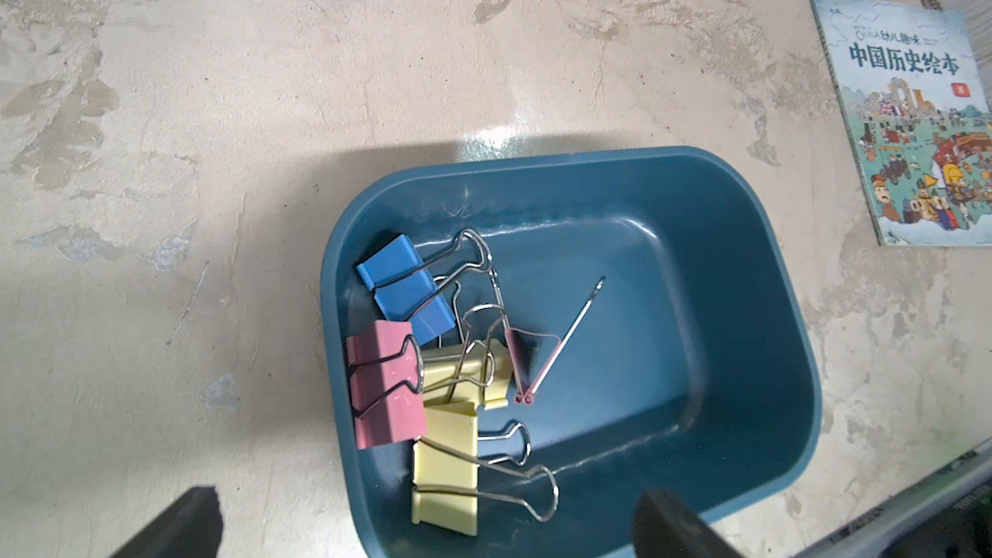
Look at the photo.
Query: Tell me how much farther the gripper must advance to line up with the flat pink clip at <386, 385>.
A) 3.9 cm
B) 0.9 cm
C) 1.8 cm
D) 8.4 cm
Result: D
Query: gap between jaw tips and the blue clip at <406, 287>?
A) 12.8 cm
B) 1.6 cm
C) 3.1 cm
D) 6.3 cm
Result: A
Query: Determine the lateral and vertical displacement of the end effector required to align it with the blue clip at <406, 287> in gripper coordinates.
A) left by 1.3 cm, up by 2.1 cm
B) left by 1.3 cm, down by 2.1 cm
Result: B
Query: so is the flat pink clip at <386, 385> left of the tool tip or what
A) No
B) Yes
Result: B
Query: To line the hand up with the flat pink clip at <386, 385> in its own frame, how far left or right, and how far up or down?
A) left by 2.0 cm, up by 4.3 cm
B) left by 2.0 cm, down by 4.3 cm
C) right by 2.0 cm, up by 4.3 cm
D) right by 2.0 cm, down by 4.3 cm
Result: B
